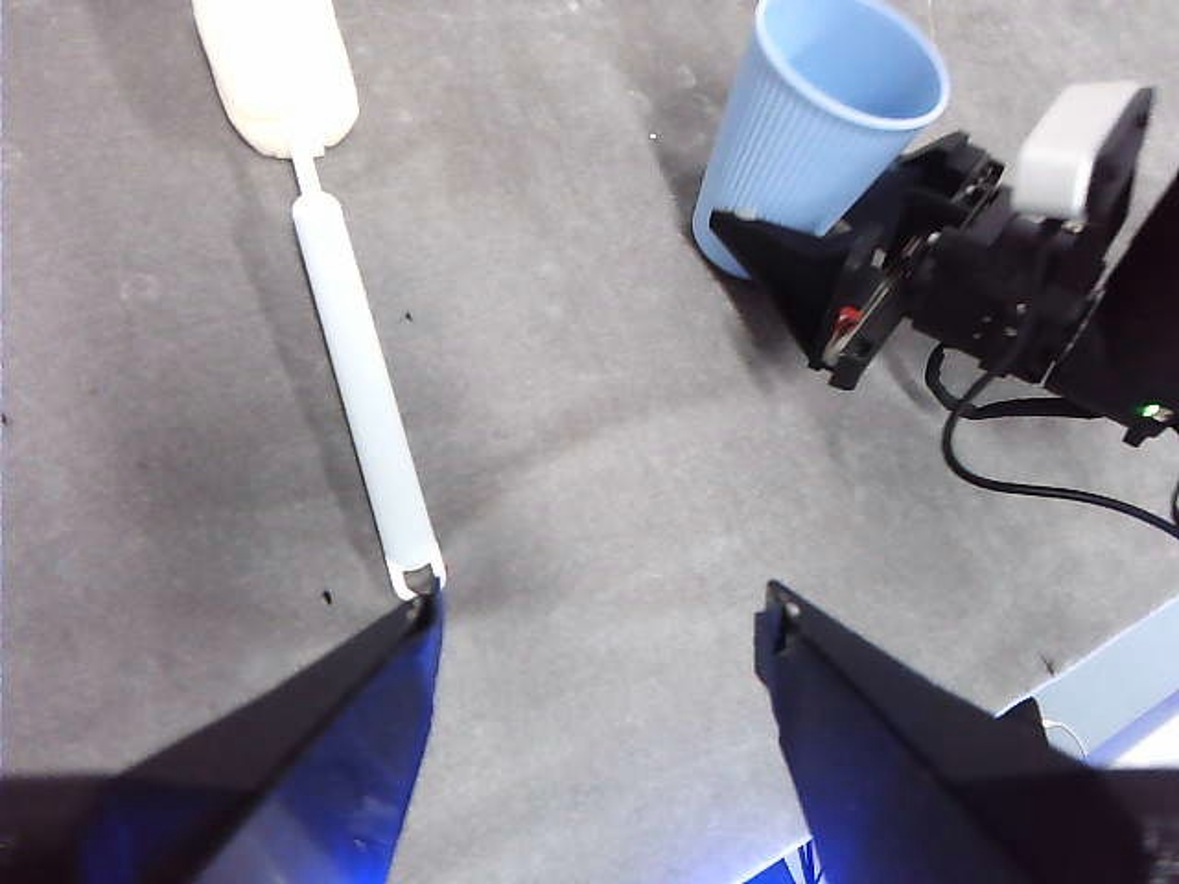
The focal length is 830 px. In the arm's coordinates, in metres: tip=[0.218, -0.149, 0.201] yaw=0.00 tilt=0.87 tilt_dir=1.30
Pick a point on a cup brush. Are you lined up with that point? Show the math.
Cup brush: pixel (352, 352)
Spot straight below the gripper: (435, 776)
Offset right in the picture ≈ -0.048 m
Offset up in the picture ≈ 0.145 m
Picture right, in the arm's axes = (cos(yaw), sin(yaw)) = (cos(0.00), sin(0.00)) = (1.000, 0.000)
Picture up, in the arm's axes = (-sin(yaw), cos(yaw)) = (0.000, 1.000)
Move = offset right · picture right + offset up · picture up = -0.048 · (1.000, 0.000) + 0.145 · (0.000, 1.000) = (-0.048, 0.145) m
Target = tip + move = (0.218, -0.149) + (-0.048, 0.145) = (0.170, -0.004) m
Distance to move = √((-0.048)² + 0.145²) = 0.153 m
Lined up (within 0.02 m)? 0.153 ≥ 0.02, so no
